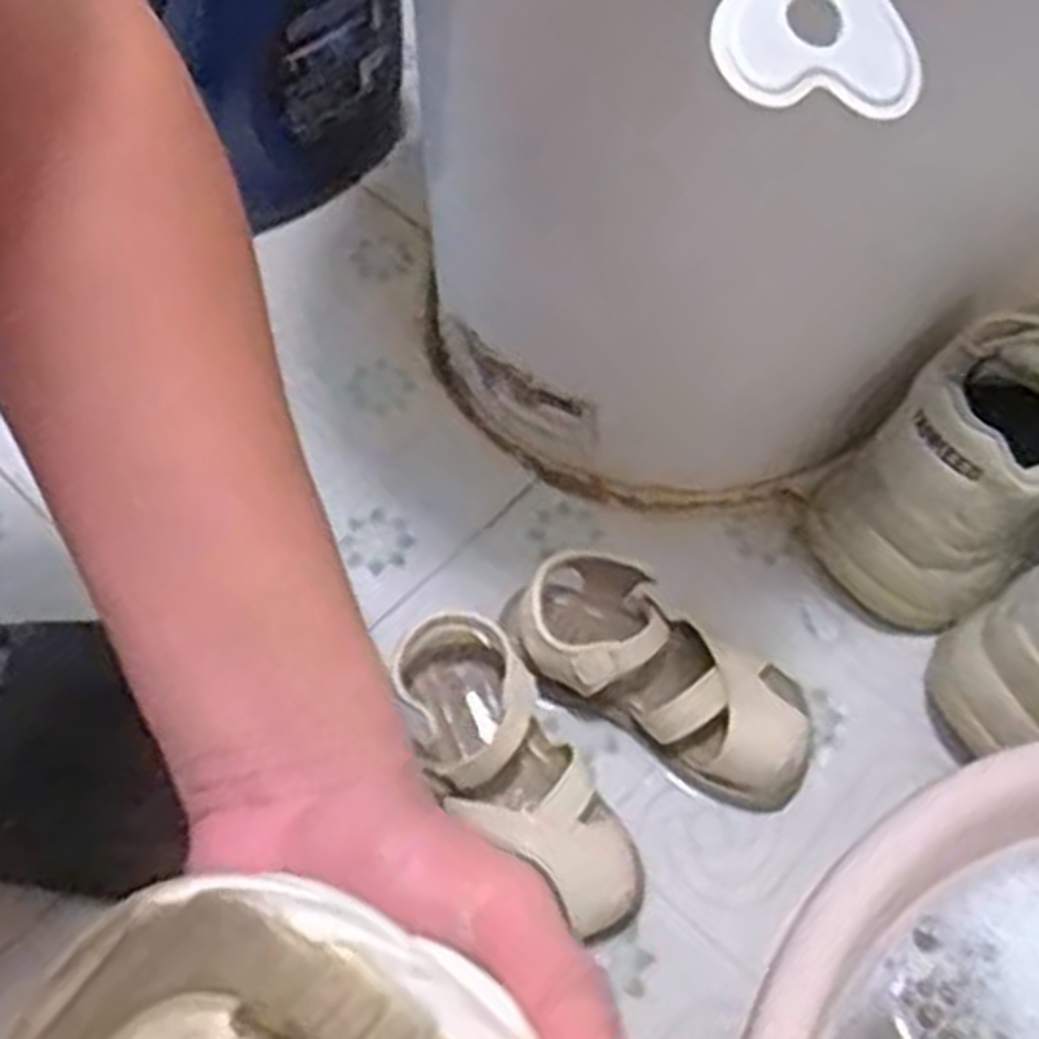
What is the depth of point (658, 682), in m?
0.587
